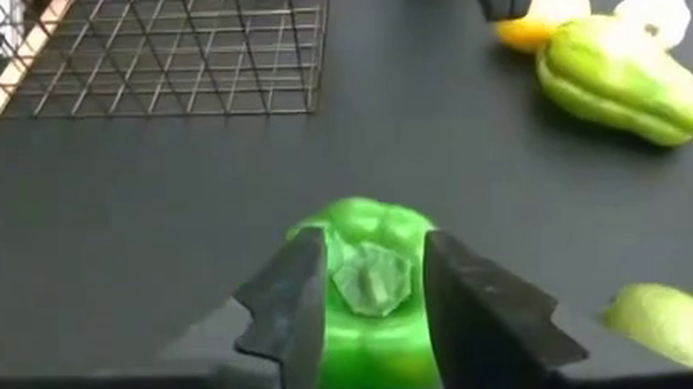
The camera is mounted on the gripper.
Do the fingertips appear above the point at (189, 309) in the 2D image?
yep
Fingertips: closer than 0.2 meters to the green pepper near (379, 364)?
yep
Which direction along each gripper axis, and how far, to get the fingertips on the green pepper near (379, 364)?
0.007 meters to the right, 0.079 meters down, 0.056 meters forward
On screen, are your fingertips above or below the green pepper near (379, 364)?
above
